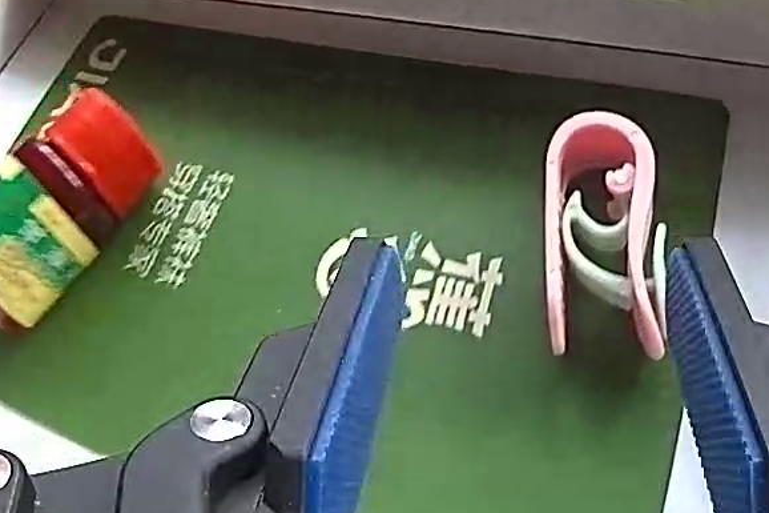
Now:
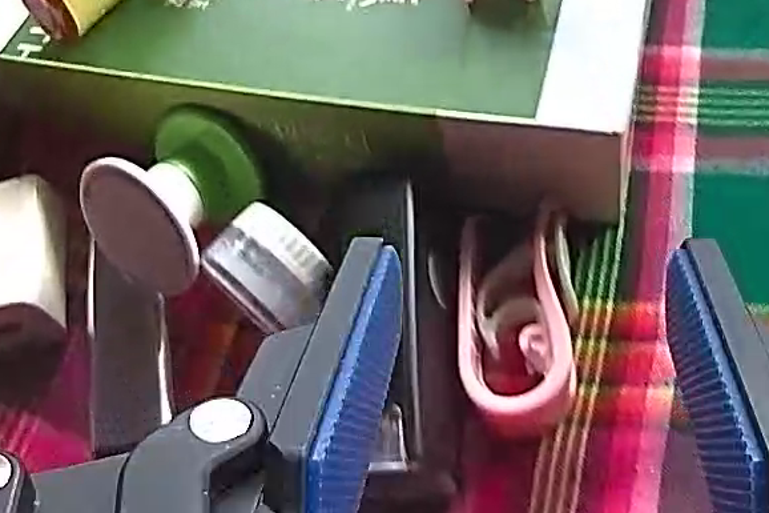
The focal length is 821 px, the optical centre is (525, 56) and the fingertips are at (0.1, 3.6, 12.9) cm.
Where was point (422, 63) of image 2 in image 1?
[488, 443]
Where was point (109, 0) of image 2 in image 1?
[59, 287]
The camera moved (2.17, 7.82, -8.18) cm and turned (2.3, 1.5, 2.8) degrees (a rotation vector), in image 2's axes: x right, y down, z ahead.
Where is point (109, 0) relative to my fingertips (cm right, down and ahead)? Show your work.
Match in image 1: (59, 287)
Lens distortion: too large to triangulate
Estimated depth ≈ 24.4 cm
Right of the camera ≈ -13.6 cm
Down from the camera ≈ -1.8 cm
From the fingertips = (right, down, depth) - fingertips = (-13.6, -1.8, 24.4) - (0.1, 3.6, 12.9) = (-13.7, -5.4, 11.5) cm
Between the fingers? no
